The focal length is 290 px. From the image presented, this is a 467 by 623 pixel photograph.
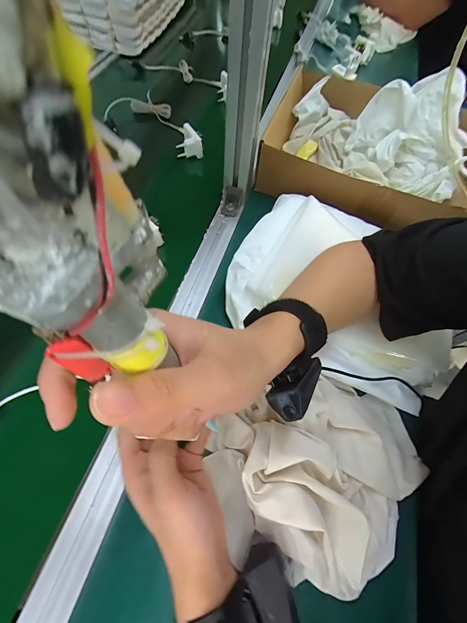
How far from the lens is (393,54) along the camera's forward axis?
2.512 ft

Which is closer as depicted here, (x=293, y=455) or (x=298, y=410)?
(x=298, y=410)

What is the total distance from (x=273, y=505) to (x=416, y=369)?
21.7 cm

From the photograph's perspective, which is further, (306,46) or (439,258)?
(306,46)

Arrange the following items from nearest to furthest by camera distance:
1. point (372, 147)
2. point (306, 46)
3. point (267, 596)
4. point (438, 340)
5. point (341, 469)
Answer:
1. point (267, 596)
2. point (341, 469)
3. point (438, 340)
4. point (372, 147)
5. point (306, 46)

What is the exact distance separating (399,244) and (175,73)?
748 mm

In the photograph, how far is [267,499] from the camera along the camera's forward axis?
24.9 centimetres

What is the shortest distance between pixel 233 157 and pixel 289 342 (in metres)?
0.348

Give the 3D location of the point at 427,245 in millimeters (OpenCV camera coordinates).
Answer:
(187, -64, 277)

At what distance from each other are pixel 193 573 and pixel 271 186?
509mm

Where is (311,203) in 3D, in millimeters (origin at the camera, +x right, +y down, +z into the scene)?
(109, -152, 404)

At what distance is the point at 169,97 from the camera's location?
0.758 meters

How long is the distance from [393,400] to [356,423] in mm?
67

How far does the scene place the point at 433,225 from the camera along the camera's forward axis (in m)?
0.283

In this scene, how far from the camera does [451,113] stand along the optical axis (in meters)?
0.433

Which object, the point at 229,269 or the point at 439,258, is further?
the point at 229,269

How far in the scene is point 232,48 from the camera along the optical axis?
0.319m

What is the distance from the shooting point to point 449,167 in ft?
1.423

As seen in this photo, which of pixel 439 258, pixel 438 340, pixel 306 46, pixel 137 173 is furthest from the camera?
pixel 306 46

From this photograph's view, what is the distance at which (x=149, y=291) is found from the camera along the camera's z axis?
0.124 meters

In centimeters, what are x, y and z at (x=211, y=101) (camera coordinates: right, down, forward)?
(-5.4, -52.2, 71.7)

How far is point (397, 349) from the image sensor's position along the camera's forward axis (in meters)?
0.337

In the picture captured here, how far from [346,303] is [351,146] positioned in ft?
1.229
